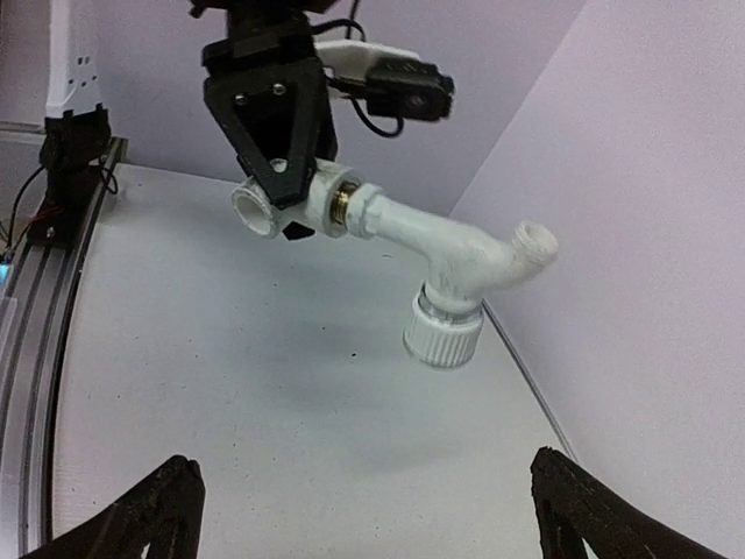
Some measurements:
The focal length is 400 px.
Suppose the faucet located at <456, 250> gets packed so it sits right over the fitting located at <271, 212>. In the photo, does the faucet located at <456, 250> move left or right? left
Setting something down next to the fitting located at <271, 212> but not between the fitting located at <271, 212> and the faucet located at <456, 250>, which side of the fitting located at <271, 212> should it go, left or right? left
